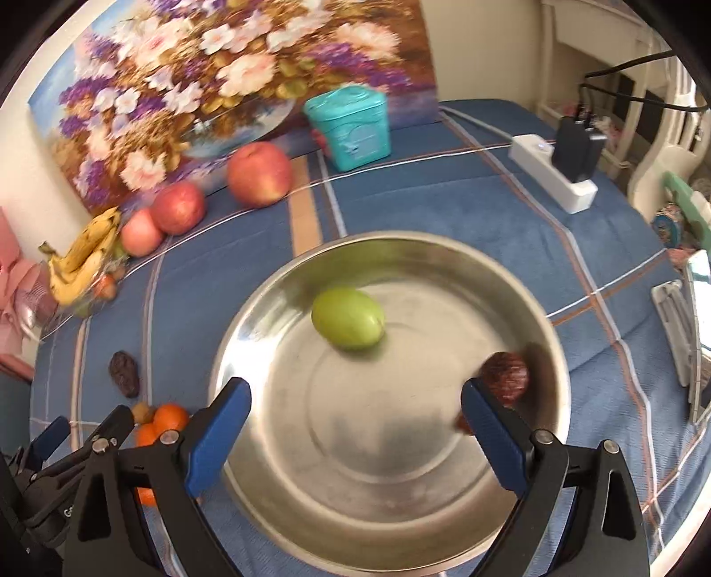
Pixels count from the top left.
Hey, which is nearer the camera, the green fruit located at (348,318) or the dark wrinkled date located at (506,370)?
the dark wrinkled date
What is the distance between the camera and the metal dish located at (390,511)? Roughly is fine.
~14 centimeters
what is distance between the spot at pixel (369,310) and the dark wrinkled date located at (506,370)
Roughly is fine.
~9 centimeters
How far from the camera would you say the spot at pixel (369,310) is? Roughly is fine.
~17 centimeters
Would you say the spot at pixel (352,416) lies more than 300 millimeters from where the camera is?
no
